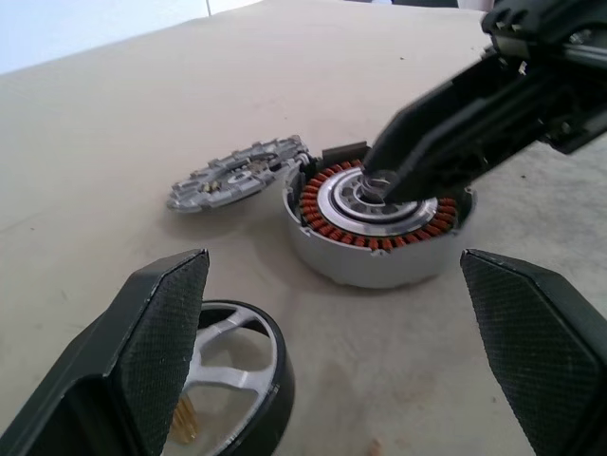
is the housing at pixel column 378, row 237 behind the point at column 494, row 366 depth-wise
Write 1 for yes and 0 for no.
1
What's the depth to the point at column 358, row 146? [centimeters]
22.1
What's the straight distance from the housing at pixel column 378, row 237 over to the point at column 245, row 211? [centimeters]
8.8
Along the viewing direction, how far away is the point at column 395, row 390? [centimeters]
13.4
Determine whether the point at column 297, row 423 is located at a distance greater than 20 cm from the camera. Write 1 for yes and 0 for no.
0
